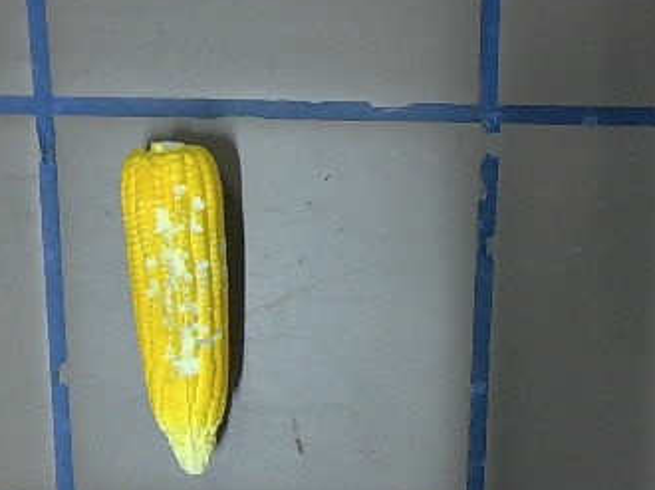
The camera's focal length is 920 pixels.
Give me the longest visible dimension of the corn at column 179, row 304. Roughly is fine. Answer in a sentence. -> I'd say 18 cm.
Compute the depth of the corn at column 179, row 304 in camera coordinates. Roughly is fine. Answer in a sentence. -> The camera is 46 cm from the corn at column 179, row 304.
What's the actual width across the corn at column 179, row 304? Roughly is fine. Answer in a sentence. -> My estimate is 5 cm.
